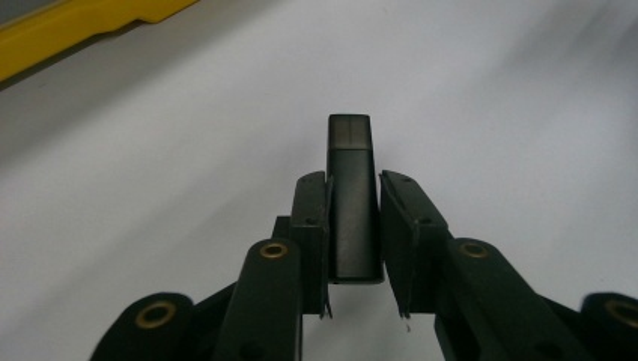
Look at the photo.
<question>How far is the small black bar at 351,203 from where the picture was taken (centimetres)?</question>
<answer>around 9.0cm</answer>
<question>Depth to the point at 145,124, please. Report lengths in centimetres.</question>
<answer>around 16.3cm</answer>
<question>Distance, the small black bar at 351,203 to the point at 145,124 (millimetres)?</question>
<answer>around 125mm</answer>
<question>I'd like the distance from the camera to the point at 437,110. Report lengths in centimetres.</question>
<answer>around 17.3cm</answer>
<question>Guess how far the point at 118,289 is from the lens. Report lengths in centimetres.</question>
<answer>around 12.6cm</answer>
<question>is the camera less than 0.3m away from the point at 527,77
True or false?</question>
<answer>true</answer>
